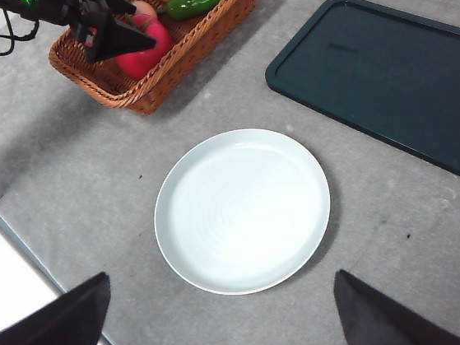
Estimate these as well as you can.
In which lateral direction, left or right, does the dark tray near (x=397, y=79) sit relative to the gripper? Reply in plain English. In this image, the dark tray near (x=397, y=79) sits on the gripper's right.
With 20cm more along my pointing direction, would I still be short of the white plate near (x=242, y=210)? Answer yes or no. yes
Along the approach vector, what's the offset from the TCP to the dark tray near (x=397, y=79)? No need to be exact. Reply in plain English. Along the tool axis, the dark tray near (x=397, y=79) sits beyond the tool tip by 32cm.
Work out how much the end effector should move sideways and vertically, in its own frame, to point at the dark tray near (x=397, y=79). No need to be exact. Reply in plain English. To center the dark tray near (x=397, y=79) on the tool axis, the gripper moves 19cm right and 4cm up.
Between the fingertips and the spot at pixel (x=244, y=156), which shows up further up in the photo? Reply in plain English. In the photo, the spot at pixel (x=244, y=156) appears further up.
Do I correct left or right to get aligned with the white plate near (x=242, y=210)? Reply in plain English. In the photo, the white plate near (x=242, y=210) is found to the right of the gripper.
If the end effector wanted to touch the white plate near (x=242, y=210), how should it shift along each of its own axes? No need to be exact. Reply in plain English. The hand-frame displacement from the fingertips to the white plate near (x=242, y=210) is 2cm right, 9cm down and 26cm forward.
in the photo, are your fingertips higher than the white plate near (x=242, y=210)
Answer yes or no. No.
